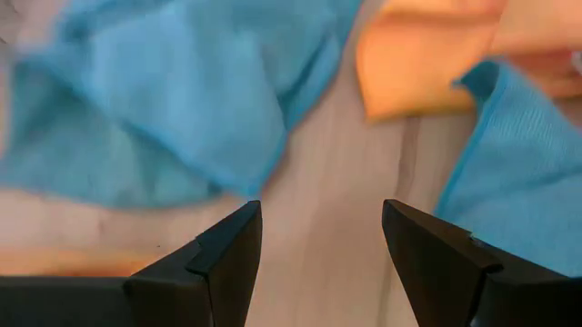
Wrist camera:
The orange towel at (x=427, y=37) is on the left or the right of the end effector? Right, judging by the image.
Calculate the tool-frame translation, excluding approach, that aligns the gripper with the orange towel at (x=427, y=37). Move 8.2 cm to the right and 7.0 cm up.
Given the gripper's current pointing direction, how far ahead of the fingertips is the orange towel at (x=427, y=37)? It's 12.3 cm.
